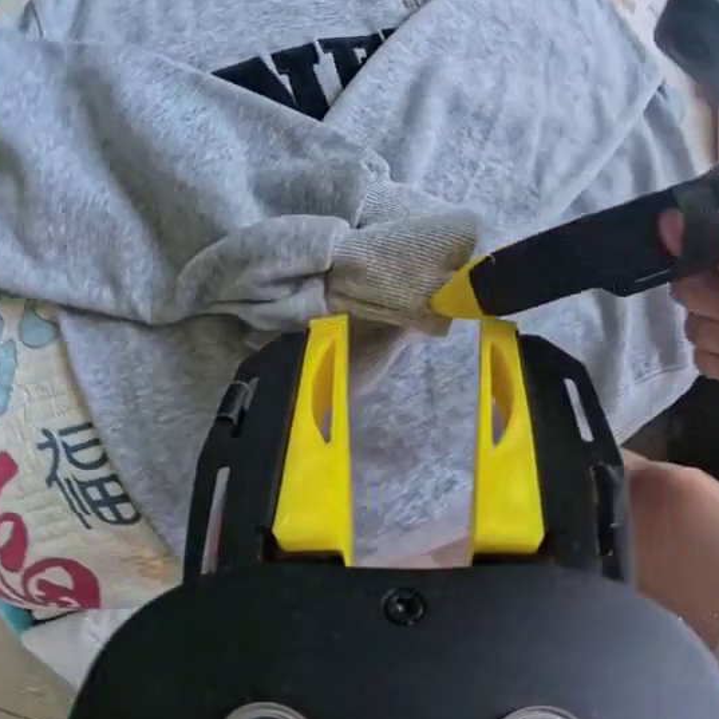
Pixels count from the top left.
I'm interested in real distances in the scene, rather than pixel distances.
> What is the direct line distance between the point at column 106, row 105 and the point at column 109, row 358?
~24.2 cm
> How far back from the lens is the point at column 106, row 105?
~26.6 cm
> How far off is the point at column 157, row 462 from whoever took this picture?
~32.3 cm
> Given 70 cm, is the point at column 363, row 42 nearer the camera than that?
yes
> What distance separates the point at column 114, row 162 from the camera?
~28.4 cm
